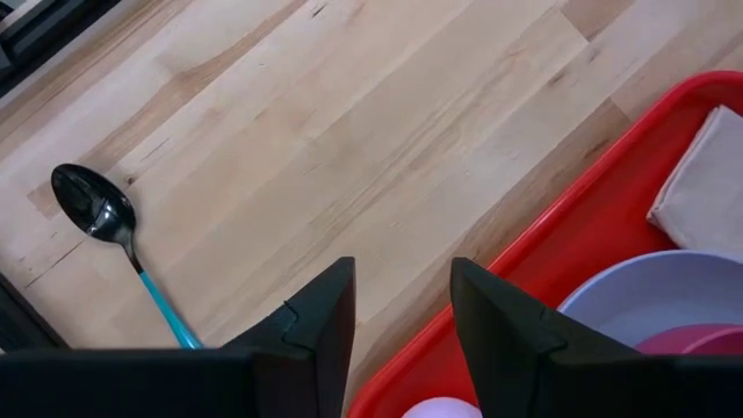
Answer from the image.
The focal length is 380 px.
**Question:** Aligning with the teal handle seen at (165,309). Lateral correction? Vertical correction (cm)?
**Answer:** left 16.9 centimetres, then down 11.1 centimetres

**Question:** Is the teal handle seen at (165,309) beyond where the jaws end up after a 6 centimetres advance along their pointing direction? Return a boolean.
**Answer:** true

